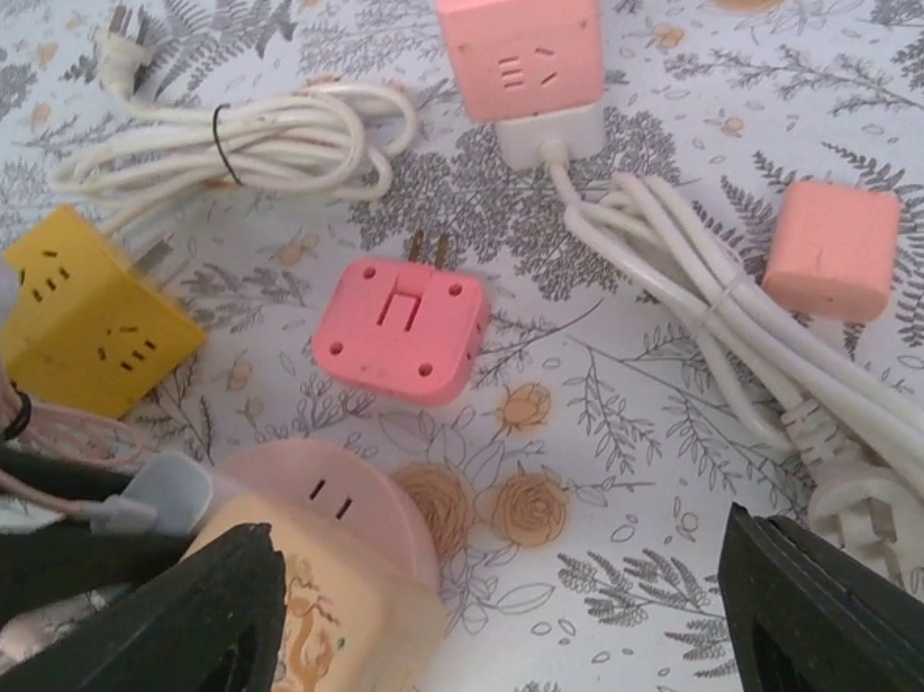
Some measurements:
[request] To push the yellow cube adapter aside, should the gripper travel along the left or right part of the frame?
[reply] left
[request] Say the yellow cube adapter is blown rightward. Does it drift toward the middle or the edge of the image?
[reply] the middle
